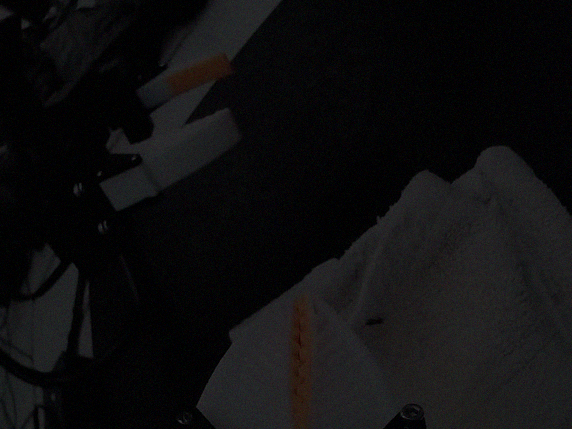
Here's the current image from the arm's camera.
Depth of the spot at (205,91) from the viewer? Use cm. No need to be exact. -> about 43 centimetres
